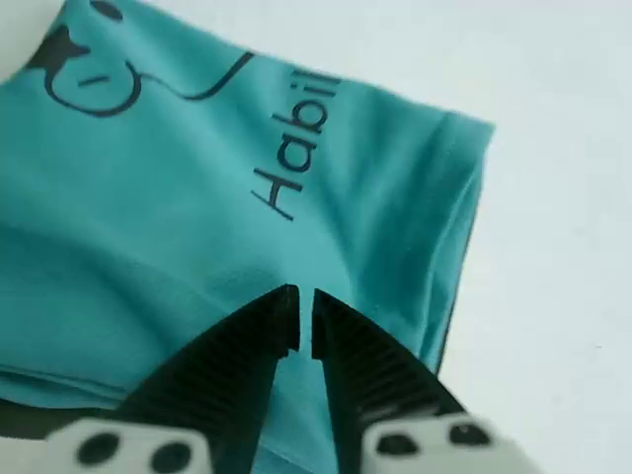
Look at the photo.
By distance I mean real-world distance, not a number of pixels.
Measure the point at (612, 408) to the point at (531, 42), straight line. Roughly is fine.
246 millimeters

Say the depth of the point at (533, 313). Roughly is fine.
280 millimeters

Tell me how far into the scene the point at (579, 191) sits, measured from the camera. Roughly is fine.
297 millimeters

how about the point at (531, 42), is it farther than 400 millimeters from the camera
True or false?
false

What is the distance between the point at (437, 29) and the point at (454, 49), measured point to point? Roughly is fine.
17 millimeters

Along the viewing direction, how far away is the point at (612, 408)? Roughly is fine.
289 millimeters

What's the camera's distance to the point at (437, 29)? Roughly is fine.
283 millimeters

